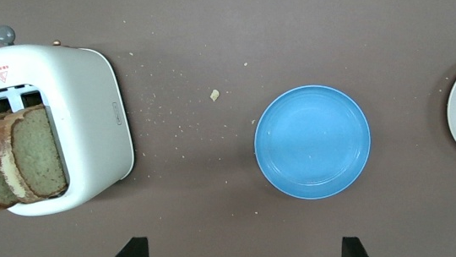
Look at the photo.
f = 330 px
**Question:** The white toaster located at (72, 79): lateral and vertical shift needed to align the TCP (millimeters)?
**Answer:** left: 246 millimetres and up: 93 millimetres

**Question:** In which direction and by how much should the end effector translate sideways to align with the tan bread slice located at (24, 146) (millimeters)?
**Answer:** left: 266 millimetres

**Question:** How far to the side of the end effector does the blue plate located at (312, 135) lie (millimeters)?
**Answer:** right: 88 millimetres

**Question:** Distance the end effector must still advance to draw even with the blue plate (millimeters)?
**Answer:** 411 millimetres

